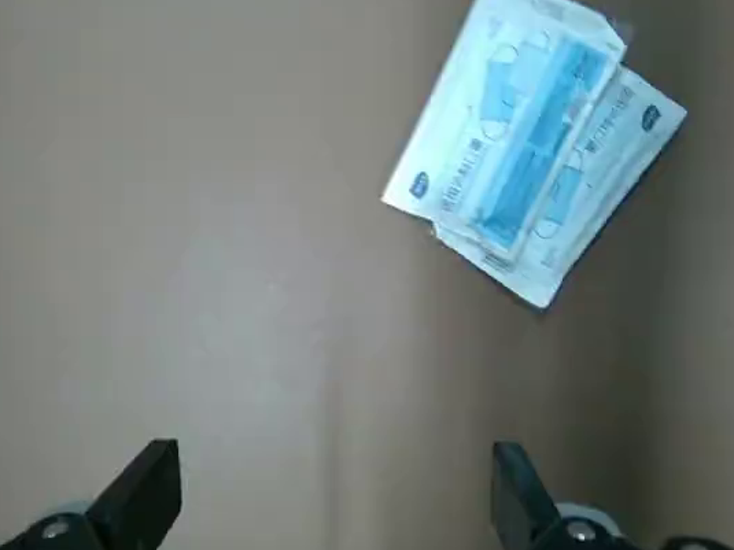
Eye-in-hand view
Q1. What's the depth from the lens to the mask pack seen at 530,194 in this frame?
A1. 52 cm.

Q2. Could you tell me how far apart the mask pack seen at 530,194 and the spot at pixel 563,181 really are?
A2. 4 cm.

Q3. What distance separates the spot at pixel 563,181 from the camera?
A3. 53 cm.

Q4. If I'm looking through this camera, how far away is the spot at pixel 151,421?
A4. 58 cm.

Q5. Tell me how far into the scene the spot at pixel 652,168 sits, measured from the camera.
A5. 55 cm.

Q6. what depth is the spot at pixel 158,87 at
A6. 53 cm.

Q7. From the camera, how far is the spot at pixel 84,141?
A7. 54 cm.

